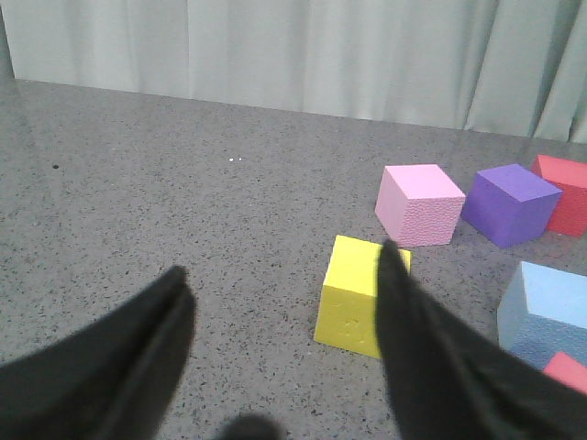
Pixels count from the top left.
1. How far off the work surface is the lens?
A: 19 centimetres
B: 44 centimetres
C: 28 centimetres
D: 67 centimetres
C
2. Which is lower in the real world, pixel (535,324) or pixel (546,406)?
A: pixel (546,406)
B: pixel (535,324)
B
